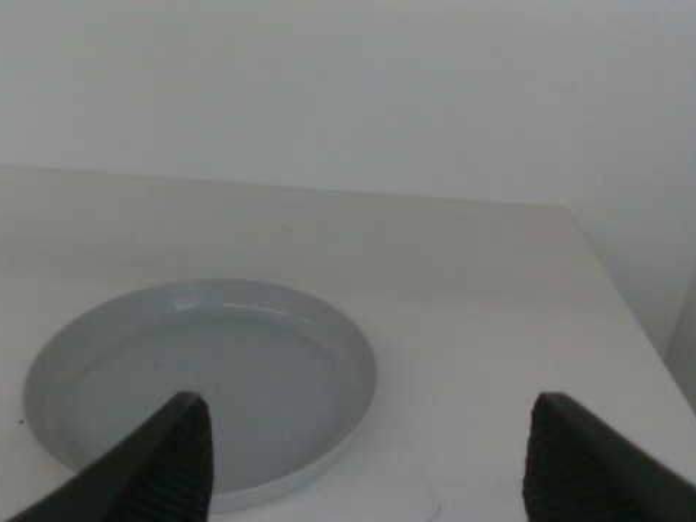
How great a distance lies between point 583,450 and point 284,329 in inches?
13.75

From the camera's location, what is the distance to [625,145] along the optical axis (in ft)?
2.06

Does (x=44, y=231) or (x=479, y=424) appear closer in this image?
(x=479, y=424)

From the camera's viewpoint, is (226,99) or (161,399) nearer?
(161,399)

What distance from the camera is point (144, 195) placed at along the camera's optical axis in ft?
1.98

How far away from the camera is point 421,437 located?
1.195 ft

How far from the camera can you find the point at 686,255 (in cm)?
67.9

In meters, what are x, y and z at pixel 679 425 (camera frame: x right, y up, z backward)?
(0.197, -0.098, -0.394)

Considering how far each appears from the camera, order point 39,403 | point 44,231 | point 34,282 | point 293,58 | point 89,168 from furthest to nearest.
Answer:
1. point 89,168
2. point 293,58
3. point 44,231
4. point 34,282
5. point 39,403

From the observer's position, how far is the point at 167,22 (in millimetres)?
583

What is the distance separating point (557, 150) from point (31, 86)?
50.0 cm

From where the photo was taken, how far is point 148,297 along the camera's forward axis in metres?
0.43

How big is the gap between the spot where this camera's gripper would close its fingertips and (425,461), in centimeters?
24.4

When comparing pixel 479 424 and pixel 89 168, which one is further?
pixel 89 168

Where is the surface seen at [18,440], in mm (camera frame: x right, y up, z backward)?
(-170, -92, -338)

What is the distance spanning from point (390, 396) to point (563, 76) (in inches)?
14.36

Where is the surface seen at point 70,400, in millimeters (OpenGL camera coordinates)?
(-153, -77, -362)

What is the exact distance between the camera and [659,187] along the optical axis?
646 millimetres

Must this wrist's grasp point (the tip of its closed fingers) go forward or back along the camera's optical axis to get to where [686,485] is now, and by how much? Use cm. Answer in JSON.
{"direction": "back", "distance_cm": 3.3}

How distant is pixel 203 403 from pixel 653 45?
0.60 meters

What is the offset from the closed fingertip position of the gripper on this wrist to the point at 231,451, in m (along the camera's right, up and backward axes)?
(-0.065, -0.067, -0.221)

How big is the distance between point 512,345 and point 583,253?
17.5 cm

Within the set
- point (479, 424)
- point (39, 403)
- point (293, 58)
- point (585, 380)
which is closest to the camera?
point (39, 403)

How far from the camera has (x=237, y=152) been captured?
63.7cm

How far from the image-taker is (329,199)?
0.63m

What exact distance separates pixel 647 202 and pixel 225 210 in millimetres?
411

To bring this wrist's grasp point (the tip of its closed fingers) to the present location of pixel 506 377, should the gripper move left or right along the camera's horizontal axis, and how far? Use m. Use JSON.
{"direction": "right", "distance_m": 0.095}
